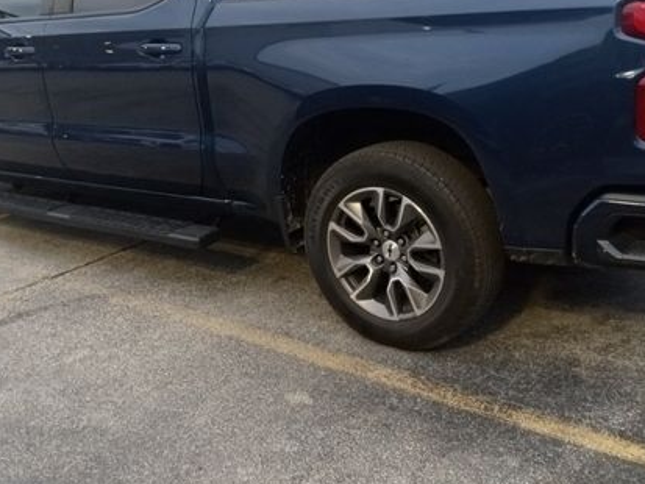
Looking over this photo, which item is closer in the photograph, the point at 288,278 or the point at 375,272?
the point at 375,272

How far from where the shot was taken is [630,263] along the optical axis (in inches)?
118

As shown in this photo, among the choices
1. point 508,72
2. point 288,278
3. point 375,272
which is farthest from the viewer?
point 288,278

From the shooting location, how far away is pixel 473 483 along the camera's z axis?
9.13 ft

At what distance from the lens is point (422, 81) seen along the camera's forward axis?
316 cm

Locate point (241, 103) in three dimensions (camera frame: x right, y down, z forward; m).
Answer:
(-0.35, -0.60, 3.75)

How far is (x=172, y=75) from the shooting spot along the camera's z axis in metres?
3.93

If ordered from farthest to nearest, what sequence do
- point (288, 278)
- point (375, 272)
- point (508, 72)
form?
point (288, 278) → point (375, 272) → point (508, 72)

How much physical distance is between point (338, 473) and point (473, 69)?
1.47 meters

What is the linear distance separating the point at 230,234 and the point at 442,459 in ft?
8.93

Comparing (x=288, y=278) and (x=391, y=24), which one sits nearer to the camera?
(x=391, y=24)

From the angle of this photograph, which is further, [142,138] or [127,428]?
[142,138]

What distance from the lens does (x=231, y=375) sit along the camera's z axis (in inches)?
141

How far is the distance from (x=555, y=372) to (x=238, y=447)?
1.30 metres

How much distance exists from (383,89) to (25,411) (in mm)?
1846

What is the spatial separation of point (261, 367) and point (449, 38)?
5.06 feet

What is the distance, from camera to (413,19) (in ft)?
10.4

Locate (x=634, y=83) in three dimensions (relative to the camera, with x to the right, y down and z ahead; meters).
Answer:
(1.02, -0.52, 2.78)

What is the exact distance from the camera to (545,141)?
300 cm

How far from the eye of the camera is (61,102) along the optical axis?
446cm

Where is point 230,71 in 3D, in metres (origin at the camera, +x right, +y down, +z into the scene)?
(-0.40, -0.74, 3.72)

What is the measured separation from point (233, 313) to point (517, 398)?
1.50 metres

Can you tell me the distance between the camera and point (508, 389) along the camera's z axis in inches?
132
